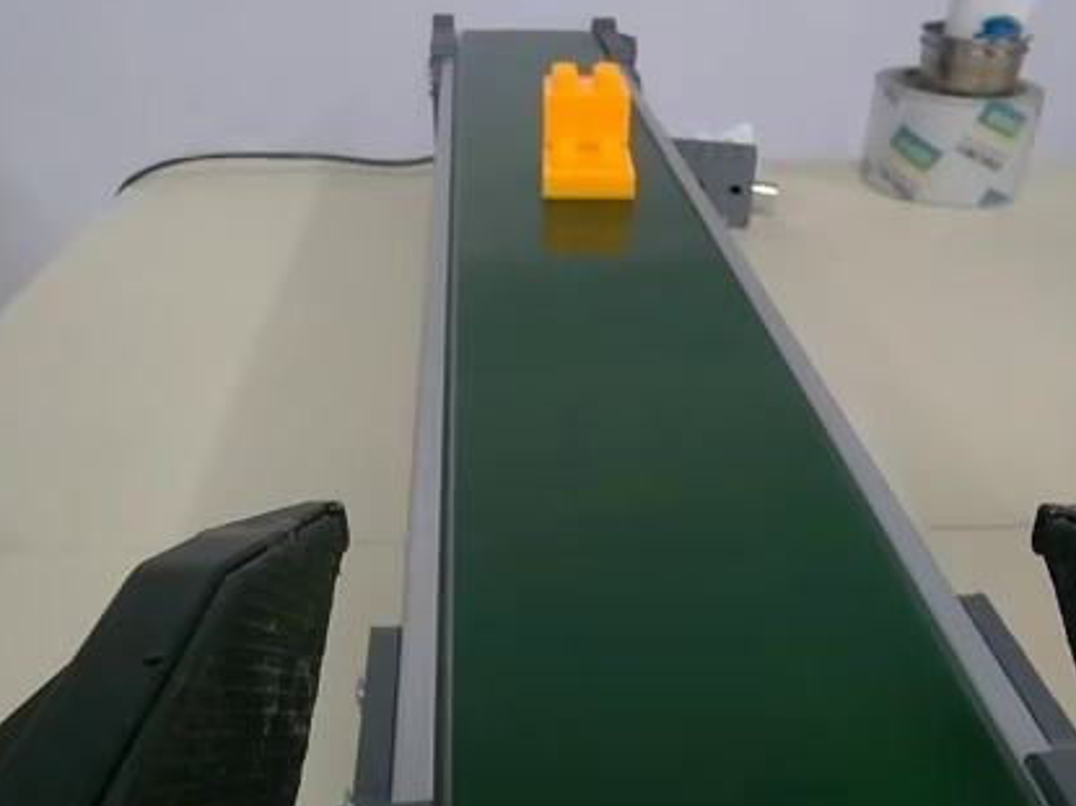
**Can you estimate how wide the block actually is?**
2.9 cm

**Find the depth of the block.**
34.0 cm

